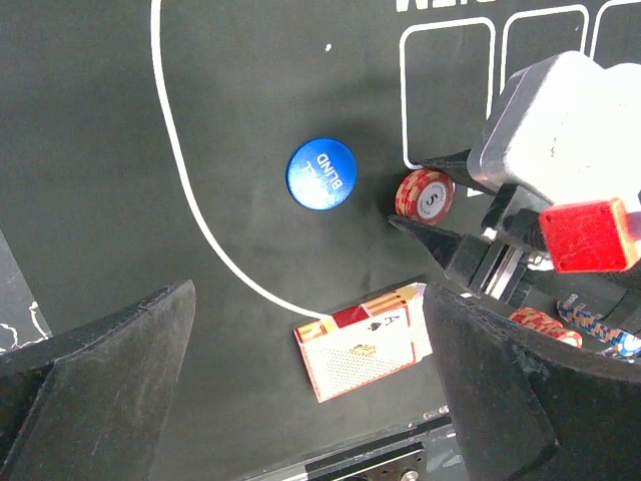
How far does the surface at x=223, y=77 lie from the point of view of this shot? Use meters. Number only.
0.231

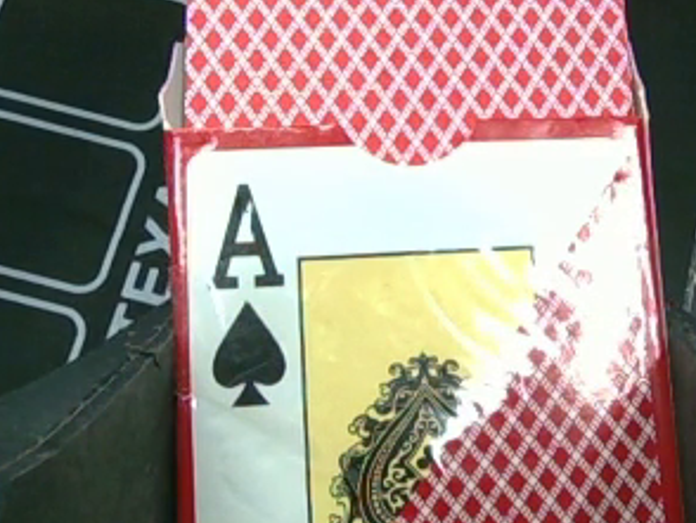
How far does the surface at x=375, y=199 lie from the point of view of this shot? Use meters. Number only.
0.122

